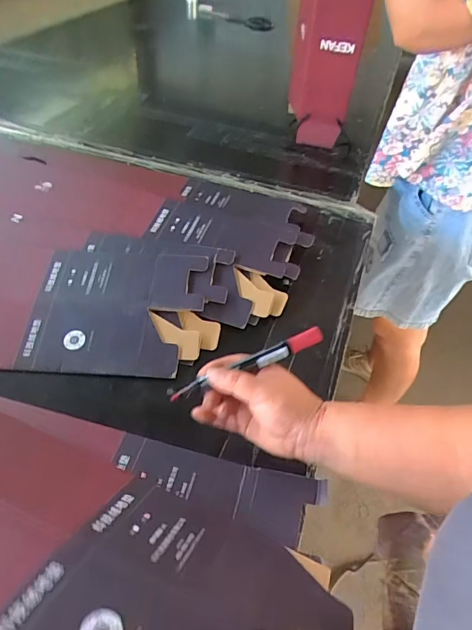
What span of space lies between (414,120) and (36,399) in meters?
0.74

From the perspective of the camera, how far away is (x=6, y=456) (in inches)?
16.24

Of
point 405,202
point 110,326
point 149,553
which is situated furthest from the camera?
point 405,202

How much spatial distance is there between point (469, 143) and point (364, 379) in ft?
3.16

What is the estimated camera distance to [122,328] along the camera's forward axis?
56.8 cm

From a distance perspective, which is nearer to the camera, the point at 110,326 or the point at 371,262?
the point at 110,326

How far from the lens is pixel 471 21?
22.73 inches

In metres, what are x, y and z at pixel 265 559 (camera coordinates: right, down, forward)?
(0.025, 0.212, 0.373)

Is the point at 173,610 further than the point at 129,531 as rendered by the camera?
No

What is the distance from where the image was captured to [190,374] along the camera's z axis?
54.2 cm

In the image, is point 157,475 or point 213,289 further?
point 213,289

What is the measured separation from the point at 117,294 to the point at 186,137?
623 mm

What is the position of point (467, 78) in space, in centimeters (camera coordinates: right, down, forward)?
(36.7, -37.4, 68.2)

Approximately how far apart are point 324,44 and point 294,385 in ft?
2.23

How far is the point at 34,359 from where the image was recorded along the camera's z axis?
544 mm

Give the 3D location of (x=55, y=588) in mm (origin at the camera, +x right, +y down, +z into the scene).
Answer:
(-127, 192, 302)

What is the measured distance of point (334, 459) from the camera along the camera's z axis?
0.39m

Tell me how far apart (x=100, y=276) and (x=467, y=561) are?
54.2 centimetres

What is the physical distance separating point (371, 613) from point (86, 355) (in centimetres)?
101.4

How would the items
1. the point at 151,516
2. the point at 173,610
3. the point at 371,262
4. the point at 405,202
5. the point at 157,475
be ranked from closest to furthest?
1. the point at 173,610
2. the point at 151,516
3. the point at 157,475
4. the point at 405,202
5. the point at 371,262

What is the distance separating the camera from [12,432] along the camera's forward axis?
1.480 feet

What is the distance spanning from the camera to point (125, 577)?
32.1cm

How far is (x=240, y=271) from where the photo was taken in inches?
25.06
